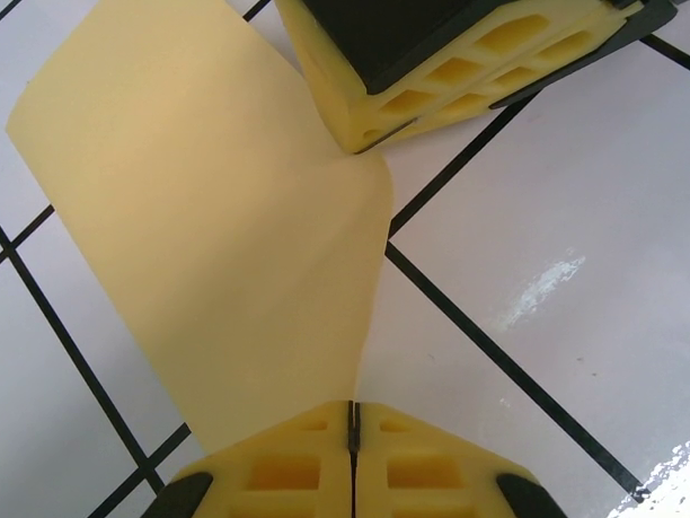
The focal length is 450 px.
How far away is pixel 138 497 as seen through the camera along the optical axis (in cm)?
13.5

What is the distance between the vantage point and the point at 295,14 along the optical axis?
3.28 inches

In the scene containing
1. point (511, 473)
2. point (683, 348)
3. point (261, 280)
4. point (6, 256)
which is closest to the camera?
point (511, 473)

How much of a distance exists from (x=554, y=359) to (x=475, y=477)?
67 millimetres

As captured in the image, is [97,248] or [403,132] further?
[97,248]

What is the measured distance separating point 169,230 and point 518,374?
0.120 m

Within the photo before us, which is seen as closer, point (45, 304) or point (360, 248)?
point (360, 248)

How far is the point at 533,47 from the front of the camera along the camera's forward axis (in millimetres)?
83

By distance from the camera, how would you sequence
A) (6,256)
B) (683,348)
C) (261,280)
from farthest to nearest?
(6,256) > (261,280) > (683,348)

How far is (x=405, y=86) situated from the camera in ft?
0.265

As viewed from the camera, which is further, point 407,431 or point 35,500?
point 35,500

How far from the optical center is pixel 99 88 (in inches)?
6.98

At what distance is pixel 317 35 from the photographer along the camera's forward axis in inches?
3.19

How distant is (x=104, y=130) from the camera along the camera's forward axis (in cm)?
17.2

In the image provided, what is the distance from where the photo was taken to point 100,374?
0.483 feet

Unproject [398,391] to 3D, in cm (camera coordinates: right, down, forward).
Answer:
(1.5, 3.7, 12.5)

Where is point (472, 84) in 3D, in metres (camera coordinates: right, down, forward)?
(0.027, -0.036, 0.092)

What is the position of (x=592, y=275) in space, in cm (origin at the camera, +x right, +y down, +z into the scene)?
(6.8, 0.5, 12.0)

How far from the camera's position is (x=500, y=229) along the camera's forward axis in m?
0.129

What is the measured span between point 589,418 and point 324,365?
72 mm

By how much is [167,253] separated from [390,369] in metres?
0.085

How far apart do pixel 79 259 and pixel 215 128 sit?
0.224 feet
